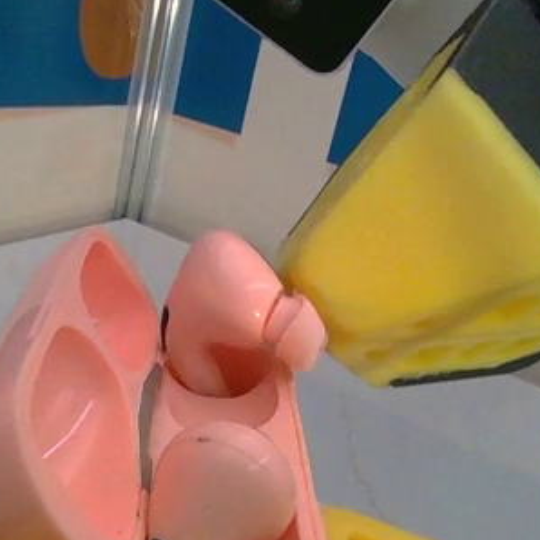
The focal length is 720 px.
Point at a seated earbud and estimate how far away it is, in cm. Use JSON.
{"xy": [221, 502], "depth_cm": 6.9}
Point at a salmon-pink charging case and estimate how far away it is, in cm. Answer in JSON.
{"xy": [40, 457], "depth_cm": 6.1}
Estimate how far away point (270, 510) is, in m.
0.069
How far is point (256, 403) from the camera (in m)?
0.097
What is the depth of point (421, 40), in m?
0.179
